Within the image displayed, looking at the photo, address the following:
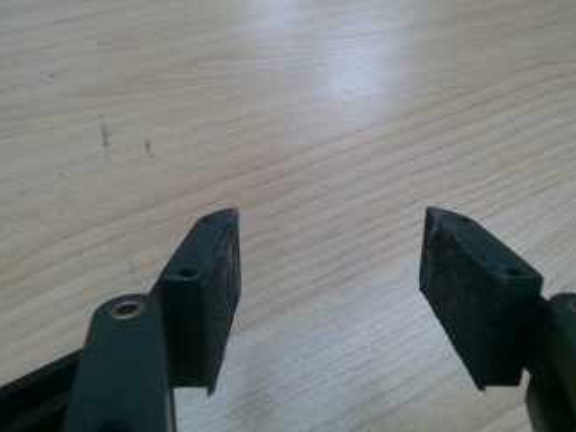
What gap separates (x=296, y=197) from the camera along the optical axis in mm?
189

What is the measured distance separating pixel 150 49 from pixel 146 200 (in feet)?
0.444

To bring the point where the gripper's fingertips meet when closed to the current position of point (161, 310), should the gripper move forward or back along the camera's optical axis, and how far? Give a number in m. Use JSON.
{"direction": "back", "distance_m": 0.042}

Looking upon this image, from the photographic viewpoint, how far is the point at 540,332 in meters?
0.069

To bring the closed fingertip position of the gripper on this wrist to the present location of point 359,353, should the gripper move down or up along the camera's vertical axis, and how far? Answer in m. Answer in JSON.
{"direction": "down", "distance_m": 0.043}

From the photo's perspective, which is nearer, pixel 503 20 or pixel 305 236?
pixel 305 236

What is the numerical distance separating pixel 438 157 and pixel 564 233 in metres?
0.067

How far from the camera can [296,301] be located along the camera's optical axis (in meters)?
0.156

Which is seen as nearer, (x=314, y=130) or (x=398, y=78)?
(x=314, y=130)

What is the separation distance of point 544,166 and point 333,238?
12.0cm

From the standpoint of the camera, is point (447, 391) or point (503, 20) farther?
point (503, 20)

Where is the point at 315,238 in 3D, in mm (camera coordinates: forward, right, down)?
(174, 12, 10)

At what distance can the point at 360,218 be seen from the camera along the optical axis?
180 millimetres

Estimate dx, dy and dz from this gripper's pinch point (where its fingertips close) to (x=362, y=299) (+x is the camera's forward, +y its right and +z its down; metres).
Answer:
(0.043, 0.019, 0.026)

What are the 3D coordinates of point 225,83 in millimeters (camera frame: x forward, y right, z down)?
(244, -39, -82)

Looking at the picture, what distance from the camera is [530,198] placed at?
0.186 metres

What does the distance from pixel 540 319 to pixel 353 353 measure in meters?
0.084

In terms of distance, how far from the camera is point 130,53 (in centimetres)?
26.4

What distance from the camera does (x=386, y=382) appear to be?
5.41 inches

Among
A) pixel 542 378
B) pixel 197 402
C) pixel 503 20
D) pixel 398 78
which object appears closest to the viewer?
pixel 542 378

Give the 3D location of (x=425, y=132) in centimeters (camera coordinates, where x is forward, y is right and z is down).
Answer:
(21.5, 7.6, -4.6)

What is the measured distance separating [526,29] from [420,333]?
0.837 feet

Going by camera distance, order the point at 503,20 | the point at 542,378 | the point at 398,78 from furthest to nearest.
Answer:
1. the point at 503,20
2. the point at 398,78
3. the point at 542,378

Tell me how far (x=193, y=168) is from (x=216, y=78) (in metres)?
0.078

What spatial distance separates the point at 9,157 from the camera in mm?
206

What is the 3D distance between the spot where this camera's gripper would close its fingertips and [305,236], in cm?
6.2

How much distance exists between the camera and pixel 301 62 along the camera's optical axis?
0.256 metres
